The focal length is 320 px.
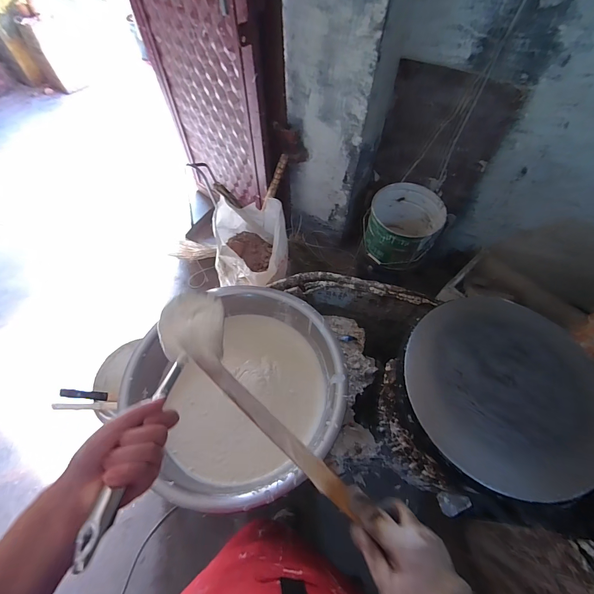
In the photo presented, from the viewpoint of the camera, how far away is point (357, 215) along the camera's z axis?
1778mm

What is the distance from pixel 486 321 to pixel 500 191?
0.95 metres

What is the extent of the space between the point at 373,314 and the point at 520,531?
2.192 feet

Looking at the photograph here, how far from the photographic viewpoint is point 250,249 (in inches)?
54.22

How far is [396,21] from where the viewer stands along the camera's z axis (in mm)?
1023

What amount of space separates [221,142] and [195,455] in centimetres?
148.0

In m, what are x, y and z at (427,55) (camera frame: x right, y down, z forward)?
(0.476, -0.883, 1.155)

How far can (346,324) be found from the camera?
0.99 m

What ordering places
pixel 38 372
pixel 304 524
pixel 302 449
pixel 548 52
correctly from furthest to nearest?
pixel 38 372, pixel 304 524, pixel 548 52, pixel 302 449

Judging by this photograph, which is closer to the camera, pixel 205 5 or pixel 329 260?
pixel 205 5

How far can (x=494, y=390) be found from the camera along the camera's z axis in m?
0.61

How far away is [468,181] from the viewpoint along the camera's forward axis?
54.19 inches

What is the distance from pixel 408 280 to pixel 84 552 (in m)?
1.81

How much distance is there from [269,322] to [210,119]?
1218mm

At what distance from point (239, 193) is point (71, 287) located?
1.33 metres

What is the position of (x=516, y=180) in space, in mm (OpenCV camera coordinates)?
(901, -478, 1295)

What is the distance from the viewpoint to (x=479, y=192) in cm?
140.3

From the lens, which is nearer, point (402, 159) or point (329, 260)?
point (402, 159)

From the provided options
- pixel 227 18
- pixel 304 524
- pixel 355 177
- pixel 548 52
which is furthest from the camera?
pixel 355 177

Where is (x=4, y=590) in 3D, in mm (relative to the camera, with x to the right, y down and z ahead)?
(-224, 226, 243)

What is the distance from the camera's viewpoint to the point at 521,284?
5.091ft

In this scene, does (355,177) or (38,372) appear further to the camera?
(38,372)

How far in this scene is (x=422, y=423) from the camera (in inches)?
23.05
